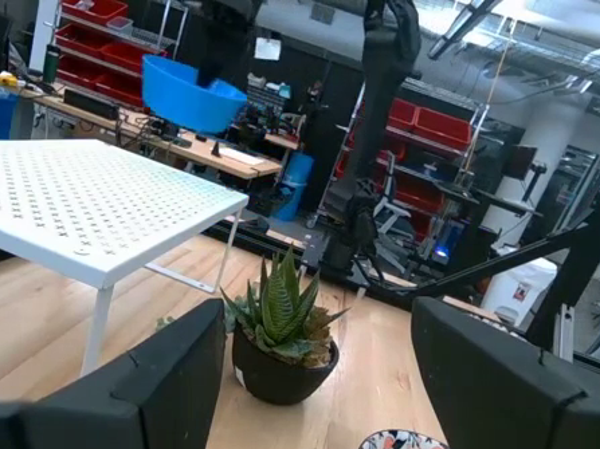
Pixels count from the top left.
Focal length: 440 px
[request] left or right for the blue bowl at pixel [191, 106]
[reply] To line up with the blue bowl at pixel [191, 106], the gripper must shift left.
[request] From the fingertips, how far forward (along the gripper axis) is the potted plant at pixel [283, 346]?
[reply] The forward distance from the fingertips along the gripper's axis to the potted plant at pixel [283, 346] is 214 millimeters.
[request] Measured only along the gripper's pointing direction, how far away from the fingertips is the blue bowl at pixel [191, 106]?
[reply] Counting only the direction the gripper points, the blue bowl at pixel [191, 106] is ahead of the jaw tips by 370 millimeters.
